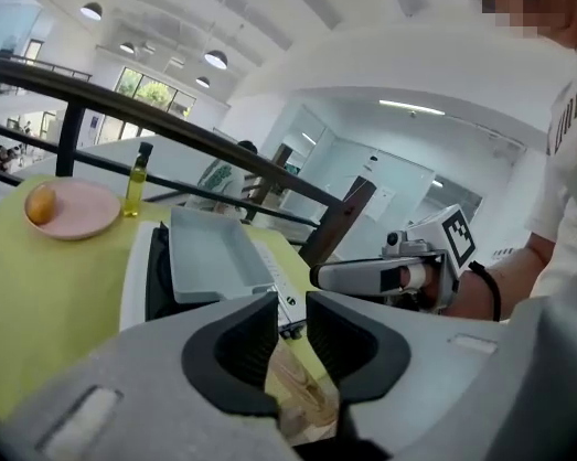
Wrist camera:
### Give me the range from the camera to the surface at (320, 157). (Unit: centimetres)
404.1 centimetres

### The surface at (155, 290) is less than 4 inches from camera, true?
no

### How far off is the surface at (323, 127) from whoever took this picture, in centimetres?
364.0 centimetres

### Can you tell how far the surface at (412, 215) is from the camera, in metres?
2.606 metres

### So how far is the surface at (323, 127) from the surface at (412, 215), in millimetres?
2908 millimetres

